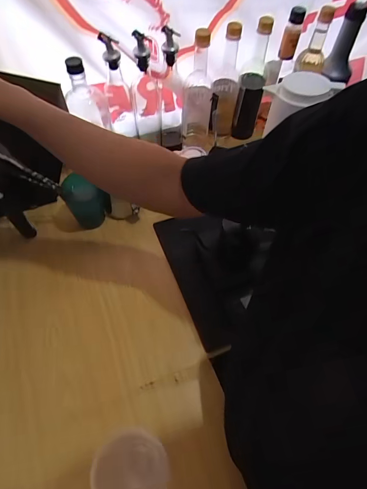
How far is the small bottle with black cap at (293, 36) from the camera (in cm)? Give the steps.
Edges: (299, 5), (283, 60)
Real size ~ 12.5 cm
Apparent size = sqrt((299 - 283)**2 + (60 - 5)**2) = 57 px
Focal length ~ 310 px
Depth = focal length * real size / apparent size = 310 * 12.5 / 57 = 68.0 cm
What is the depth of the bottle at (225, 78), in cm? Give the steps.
Edges: (229, 22), (222, 137)
Real size ~ 26.3 cm
Apparent size = sqrt((229 - 222)**2 + (137 - 22)**2) = 115 px
Depth = focal length * real size / apparent size = 310 * 26.3 / 115 = 70.9 cm
